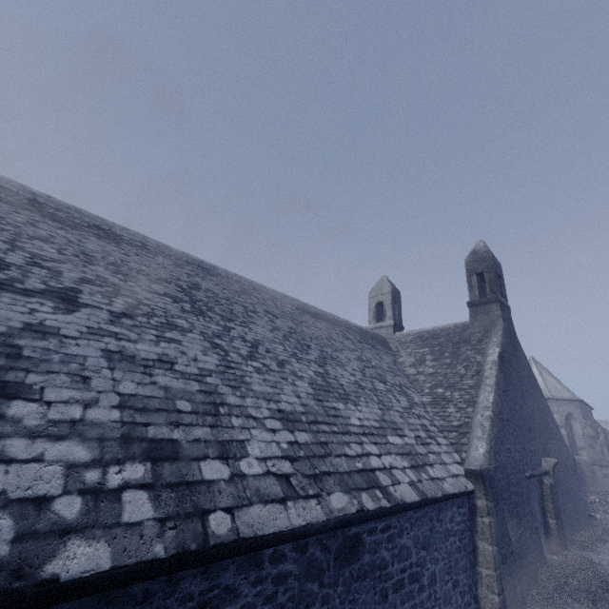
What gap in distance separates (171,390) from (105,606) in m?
2.25

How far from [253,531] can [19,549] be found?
190 cm

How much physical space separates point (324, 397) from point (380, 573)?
303 centimetres

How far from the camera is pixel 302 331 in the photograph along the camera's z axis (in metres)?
10.1

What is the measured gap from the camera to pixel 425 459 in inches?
274

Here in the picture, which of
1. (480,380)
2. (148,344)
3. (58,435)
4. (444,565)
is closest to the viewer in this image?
(58,435)

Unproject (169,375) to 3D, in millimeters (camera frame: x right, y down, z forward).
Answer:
(-2005, 1056, 4535)

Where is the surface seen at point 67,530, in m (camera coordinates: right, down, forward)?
(-1.83, 1.74, 2.34)

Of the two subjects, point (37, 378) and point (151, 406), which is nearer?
point (37, 378)

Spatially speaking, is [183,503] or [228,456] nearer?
[183,503]

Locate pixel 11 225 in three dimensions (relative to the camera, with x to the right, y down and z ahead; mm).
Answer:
(-5818, -1561, 6055)

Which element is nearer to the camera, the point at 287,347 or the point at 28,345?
the point at 28,345

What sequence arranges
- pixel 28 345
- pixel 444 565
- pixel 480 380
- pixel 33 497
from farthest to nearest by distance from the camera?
pixel 480 380
pixel 444 565
pixel 28 345
pixel 33 497

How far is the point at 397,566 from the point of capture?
16.0ft

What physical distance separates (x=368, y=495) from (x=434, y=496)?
6.28 ft

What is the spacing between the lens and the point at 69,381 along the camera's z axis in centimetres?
350

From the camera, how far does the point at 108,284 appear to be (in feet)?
19.6

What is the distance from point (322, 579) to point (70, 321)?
15.9 ft

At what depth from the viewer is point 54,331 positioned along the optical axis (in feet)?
13.2

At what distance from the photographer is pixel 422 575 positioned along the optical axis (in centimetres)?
528

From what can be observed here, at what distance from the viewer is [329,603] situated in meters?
3.82

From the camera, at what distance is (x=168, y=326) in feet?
18.8

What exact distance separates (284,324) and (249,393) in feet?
15.1
